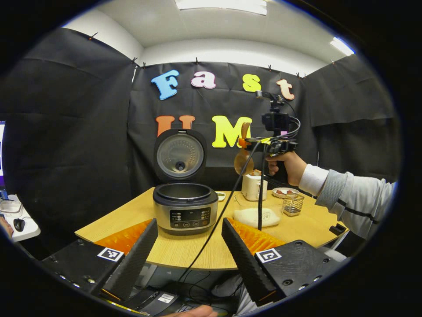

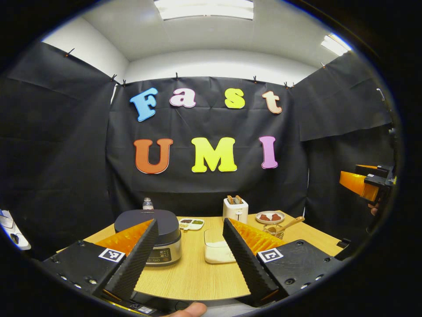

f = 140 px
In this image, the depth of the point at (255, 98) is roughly 111.0 centimetres.
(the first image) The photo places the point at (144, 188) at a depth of 106.1 centimetres.
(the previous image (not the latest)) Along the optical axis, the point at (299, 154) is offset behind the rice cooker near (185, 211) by 66.4 centimetres.
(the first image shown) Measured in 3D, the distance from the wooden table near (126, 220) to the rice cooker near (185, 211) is 26.9 centimetres.
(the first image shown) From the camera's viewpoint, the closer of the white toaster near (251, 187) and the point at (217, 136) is the white toaster near (251, 187).
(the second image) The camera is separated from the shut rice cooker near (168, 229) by 35.2 centimetres.
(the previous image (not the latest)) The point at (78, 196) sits 56.1 centimetres from the camera.
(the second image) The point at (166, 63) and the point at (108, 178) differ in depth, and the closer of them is the point at (108, 178).
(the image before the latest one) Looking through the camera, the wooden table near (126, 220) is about 42.7 centimetres away.
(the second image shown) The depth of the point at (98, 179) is 81.2 centimetres.
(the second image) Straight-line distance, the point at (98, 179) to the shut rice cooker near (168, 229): 86.8 centimetres.
